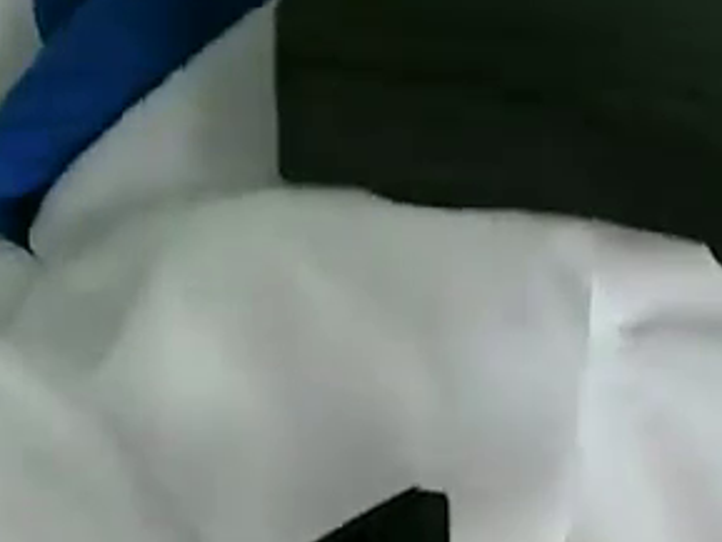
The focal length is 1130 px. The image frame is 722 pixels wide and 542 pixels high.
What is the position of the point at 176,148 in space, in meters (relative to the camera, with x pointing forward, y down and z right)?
(0.197, -0.020, -0.030)

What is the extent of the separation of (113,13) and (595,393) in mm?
103

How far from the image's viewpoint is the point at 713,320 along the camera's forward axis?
0.200 m

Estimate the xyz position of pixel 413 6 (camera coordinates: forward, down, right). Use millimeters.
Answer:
(154, -35, 7)

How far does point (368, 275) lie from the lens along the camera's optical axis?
19.2 cm

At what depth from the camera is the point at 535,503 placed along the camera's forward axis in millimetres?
197

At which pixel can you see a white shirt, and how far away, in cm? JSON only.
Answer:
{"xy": [455, 370], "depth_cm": 19.2}

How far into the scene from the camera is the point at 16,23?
23.4 cm

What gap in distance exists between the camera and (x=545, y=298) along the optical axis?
0.618ft

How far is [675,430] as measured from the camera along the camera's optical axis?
0.199 m

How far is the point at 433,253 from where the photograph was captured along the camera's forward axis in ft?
0.624

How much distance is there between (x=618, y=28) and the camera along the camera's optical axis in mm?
146

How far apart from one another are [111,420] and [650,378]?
3.82 inches

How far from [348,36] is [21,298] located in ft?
0.330
